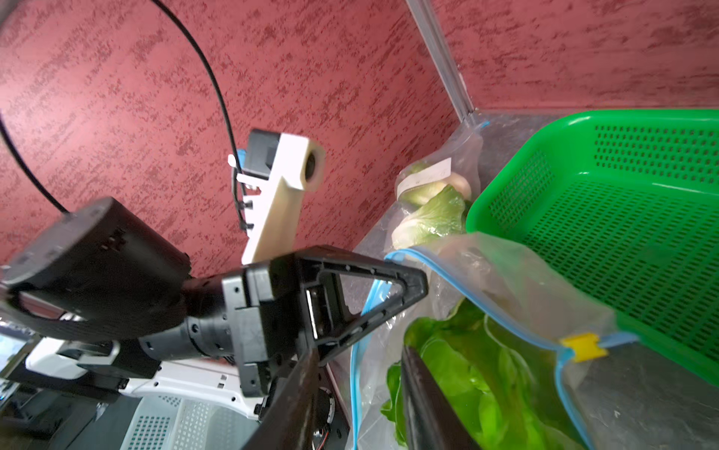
how far do I still have to push forward to be even with the perforated plastic basket located at 506,194
1) 336 millimeters
2) 698 millimeters
1) 336 millimeters

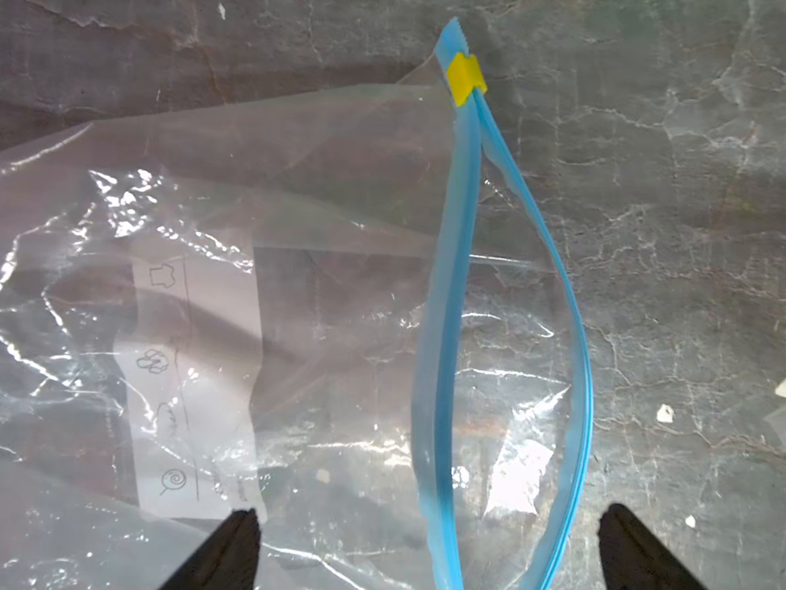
how far do I still have to push forward to be even with the smaller bag located at 74,329
1) 93 millimeters
2) 47 millimeters
3) 185 millimeters
1) 93 millimeters

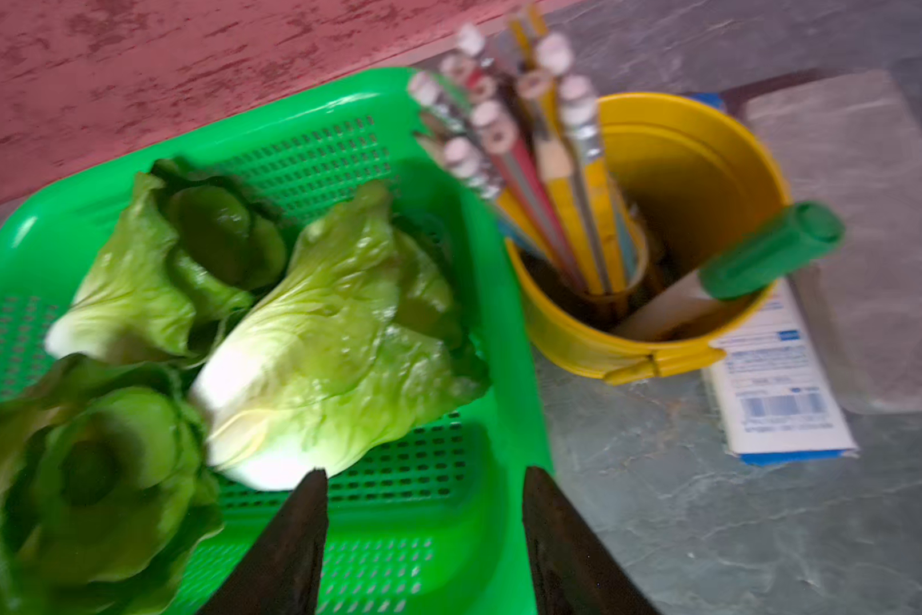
how far do I still have to push forward to be even with the leafy green chinese cabbages located at 327,342
1) 13 millimeters
2) 45 millimeters
3) 25 millimeters
4) 84 millimeters
4) 84 millimeters

